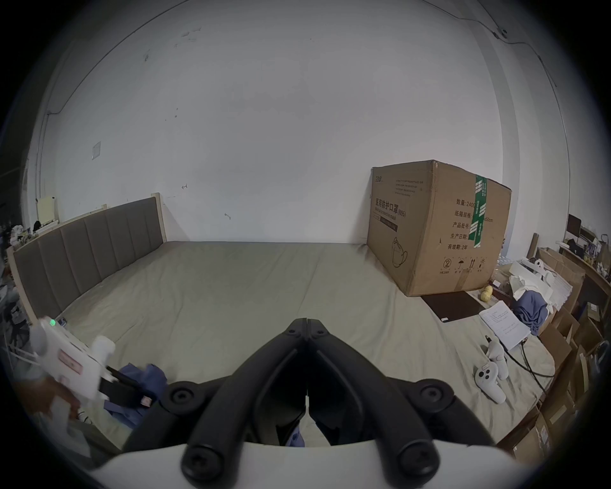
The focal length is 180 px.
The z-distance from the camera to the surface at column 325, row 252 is 39.4 inches.
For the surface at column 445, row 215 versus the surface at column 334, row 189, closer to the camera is the surface at column 445, row 215.
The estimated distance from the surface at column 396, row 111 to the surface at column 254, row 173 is 39.7 inches.
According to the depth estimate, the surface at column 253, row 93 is 33.2 inches from the camera.
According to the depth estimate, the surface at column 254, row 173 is 40.7 inches from the camera.
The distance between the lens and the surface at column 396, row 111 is 33.8 inches.
